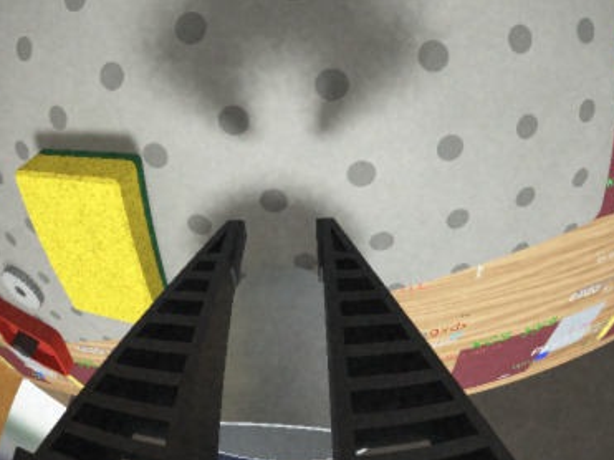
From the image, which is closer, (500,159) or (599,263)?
(500,159)

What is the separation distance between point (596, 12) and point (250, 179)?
0.196m

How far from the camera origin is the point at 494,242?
0.561 ft

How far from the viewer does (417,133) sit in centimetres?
13.0

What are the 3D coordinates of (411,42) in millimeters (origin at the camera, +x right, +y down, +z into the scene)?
(41, -74, 105)

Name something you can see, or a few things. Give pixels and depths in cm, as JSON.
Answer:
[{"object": "sponge", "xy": [95, 229], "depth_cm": 13.3}, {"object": "block", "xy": [25, 345], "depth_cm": 26.0}, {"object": "cup", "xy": [277, 369], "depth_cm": 12.1}, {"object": "gear", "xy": [27, 283], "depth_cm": 20.1}]

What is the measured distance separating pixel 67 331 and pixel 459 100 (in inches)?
15.19

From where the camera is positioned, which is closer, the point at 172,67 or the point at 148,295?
the point at 172,67

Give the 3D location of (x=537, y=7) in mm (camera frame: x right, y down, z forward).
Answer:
(100, -95, 87)

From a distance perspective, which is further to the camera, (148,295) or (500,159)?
(148,295)

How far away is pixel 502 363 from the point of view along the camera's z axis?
28.4 centimetres

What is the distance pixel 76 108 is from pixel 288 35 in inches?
4.30

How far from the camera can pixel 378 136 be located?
132mm

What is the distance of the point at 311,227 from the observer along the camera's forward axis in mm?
164

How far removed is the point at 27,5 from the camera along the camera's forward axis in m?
0.083

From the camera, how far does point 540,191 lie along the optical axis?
0.147 m

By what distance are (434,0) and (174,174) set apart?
0.458 ft

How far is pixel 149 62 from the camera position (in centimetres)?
11.0
